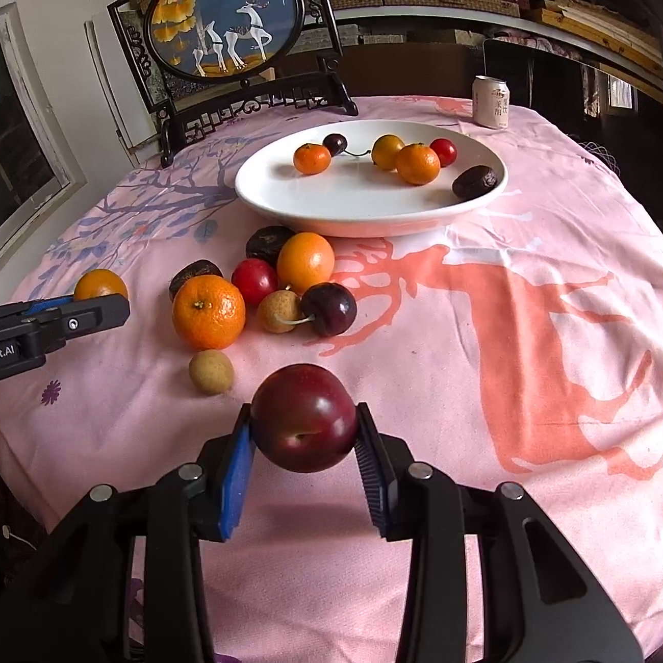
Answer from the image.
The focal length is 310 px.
[request] Which side of the photo, bottom or top, should a crop start from so that the dark red plum disappears before the red fruit @ (254, 281)?
[reply] bottom
[request] Calling sorted(objects, key=lambda o: o.y) on pixel coordinates with y pointing down, which is first, the mandarin @ (208, 311) or the dark red plum?
[reply] the mandarin
[request] If you moved straight from the lens to each object at the same pace, which trip, to the red fruit @ (254, 281) or the dark red plum, would be quicker?
[reply] the dark red plum
[request] To get the dark cherry @ (329, 308) sharp after focusing on the dark red plum, would the focus have to move farther out?
[reply] yes
